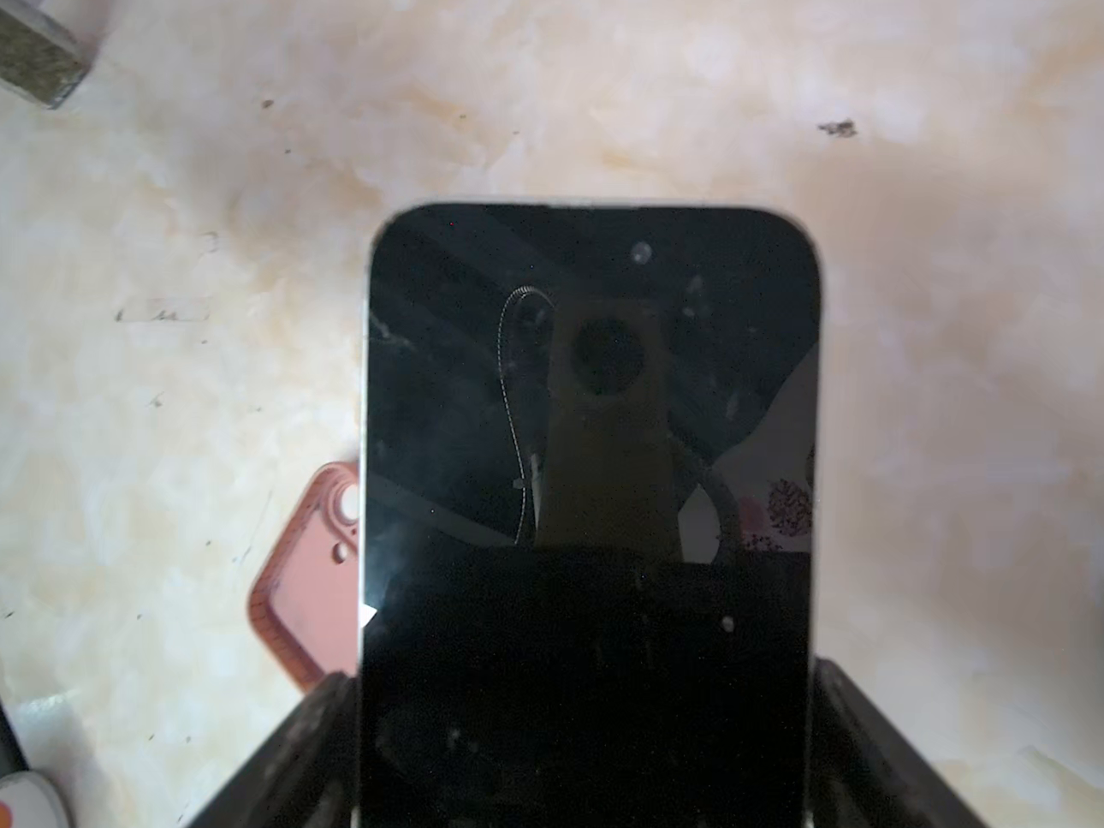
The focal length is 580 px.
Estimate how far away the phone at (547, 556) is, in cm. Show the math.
Real span ≈ 6.9 cm
Edges: (362, 554), (810, 560)
Apparent span = √((810 − 362)² + (560 − 554)²) = 448 px
Depth = focal length × real span ÷ apparent span = 580 × 6.9 ÷ 448 = 8.9 cm
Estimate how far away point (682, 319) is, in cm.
8.8
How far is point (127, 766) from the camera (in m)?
0.247
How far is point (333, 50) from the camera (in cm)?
30.1
